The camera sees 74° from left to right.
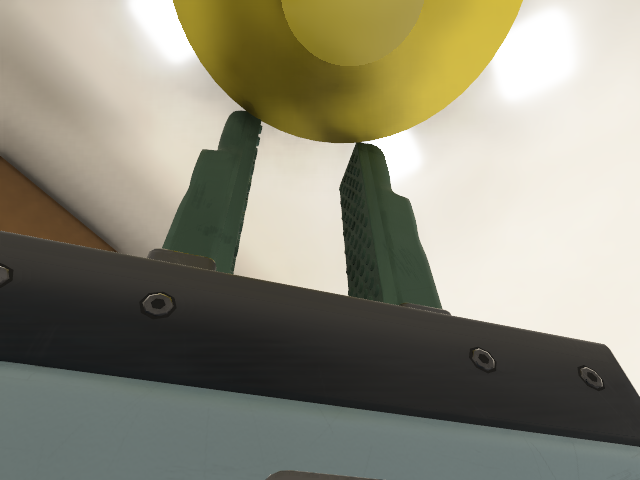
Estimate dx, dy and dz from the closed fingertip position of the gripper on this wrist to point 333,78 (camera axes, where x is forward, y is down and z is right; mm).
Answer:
(-29, -15, 10)

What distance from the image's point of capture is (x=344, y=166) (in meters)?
0.188

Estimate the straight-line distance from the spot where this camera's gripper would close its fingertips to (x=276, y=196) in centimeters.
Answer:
5.2

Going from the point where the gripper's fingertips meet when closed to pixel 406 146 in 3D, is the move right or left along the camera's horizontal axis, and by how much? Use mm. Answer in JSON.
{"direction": "right", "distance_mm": 43}

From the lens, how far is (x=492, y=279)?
236mm

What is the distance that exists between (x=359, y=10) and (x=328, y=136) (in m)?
0.045

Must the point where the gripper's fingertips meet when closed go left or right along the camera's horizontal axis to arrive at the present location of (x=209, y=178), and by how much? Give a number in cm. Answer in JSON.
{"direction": "left", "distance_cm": 2.1}

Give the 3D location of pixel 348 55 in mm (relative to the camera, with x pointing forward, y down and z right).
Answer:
(109, -47, 7)

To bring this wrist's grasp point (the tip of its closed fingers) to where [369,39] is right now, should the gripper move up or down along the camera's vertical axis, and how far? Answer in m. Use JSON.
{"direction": "up", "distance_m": 0.020}

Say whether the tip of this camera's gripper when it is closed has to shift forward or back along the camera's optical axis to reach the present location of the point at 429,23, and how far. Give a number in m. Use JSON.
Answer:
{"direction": "back", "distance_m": 0.039}

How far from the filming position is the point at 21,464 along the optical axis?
0.040m

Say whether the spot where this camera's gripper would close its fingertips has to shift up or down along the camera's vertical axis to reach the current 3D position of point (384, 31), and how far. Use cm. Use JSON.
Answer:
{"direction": "up", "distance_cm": 2.1}

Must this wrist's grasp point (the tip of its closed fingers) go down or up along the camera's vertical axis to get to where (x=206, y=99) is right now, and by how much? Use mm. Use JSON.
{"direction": "up", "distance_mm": 25}

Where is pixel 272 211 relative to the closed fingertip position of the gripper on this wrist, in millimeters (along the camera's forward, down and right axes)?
(55, 17, -17)

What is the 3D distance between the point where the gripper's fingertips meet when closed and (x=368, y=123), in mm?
26

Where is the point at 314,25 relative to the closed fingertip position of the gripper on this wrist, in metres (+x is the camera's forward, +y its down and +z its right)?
(-0.046, -0.022, 0.005)

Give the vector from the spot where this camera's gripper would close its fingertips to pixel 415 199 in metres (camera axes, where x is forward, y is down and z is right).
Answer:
(0.051, 0.011, 0.051)

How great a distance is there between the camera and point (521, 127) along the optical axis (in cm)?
17.7

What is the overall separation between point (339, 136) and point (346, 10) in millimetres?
44

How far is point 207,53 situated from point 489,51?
82 millimetres
